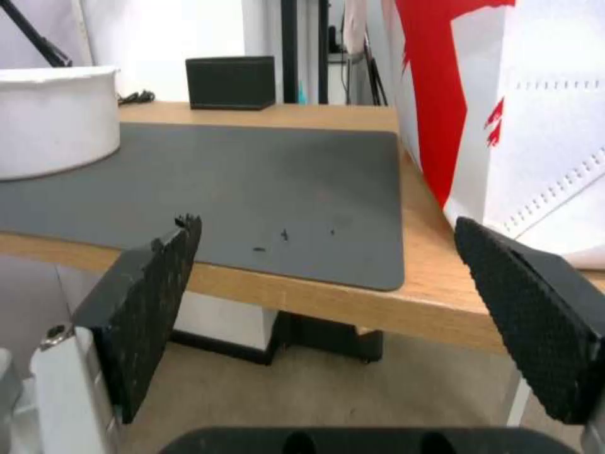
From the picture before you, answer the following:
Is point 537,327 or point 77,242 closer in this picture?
point 537,327

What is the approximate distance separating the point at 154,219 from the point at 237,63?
1.754ft

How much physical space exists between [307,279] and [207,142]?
0.375m

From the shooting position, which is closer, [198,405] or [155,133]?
[155,133]

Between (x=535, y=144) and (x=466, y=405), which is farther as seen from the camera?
(x=466, y=405)

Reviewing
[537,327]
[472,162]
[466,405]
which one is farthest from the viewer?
[466,405]

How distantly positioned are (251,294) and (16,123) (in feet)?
1.156

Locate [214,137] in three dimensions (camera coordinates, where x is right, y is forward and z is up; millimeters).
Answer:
(-161, 557, 124)

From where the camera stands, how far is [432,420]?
101.2 centimetres

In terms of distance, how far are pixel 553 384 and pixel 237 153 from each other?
44.5 cm

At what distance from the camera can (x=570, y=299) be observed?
0.252 feet

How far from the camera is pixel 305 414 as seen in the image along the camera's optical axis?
1039 mm

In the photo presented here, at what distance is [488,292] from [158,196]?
0.336 m

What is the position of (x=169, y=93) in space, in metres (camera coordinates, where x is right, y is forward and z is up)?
(-0.426, 0.975, 0.322)

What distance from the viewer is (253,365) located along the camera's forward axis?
47.40 inches

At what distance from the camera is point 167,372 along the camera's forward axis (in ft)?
3.881

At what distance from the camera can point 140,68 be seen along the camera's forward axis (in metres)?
0.975

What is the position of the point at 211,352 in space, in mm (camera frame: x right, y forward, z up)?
(-376, 1260, -381)

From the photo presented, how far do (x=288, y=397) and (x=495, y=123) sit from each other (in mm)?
1038

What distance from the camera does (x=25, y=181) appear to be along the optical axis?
0.400m

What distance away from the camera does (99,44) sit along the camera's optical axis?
0.990 metres

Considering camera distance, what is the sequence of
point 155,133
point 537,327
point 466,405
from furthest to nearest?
point 466,405 > point 155,133 > point 537,327

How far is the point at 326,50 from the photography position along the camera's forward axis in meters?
1.472
